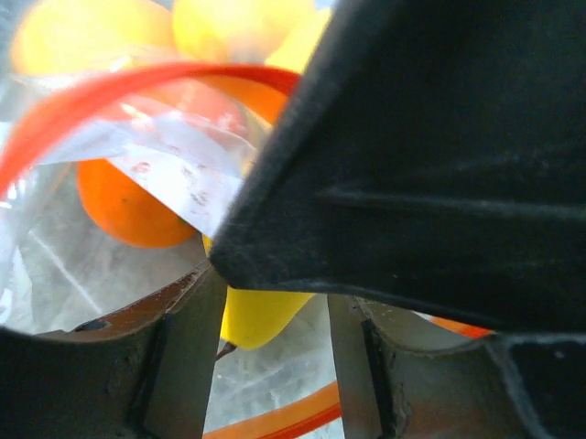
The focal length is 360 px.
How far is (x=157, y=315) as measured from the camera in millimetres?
79

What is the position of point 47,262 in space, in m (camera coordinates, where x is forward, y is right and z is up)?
(0.199, -0.137, -0.023)

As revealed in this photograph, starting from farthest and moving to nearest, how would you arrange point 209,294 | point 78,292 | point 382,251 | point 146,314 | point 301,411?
1. point 78,292
2. point 301,411
3. point 209,294
4. point 146,314
5. point 382,251

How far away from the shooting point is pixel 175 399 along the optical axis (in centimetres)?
8.4

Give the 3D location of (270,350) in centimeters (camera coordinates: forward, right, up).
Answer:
(18.7, -1.1, -6.7)

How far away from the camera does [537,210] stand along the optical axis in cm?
4.3

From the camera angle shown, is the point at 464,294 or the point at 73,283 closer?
the point at 464,294

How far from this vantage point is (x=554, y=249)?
47mm

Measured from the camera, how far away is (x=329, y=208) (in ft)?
0.175

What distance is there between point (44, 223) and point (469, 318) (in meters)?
0.229

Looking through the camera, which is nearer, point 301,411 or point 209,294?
point 209,294

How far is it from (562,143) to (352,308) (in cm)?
6.9

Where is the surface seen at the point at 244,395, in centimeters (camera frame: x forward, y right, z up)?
(17.9, -2.4, -8.7)

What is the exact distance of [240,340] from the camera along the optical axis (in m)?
0.159

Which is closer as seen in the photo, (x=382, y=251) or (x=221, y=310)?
(x=382, y=251)

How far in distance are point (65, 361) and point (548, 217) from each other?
0.208 feet

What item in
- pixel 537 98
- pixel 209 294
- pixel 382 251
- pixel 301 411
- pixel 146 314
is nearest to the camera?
pixel 537 98

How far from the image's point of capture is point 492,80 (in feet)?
0.118

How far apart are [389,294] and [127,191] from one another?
140 millimetres

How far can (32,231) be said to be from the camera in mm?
205

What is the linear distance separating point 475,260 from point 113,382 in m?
0.060

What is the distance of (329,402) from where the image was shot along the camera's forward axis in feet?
0.571

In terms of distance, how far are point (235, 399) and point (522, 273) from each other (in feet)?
0.538
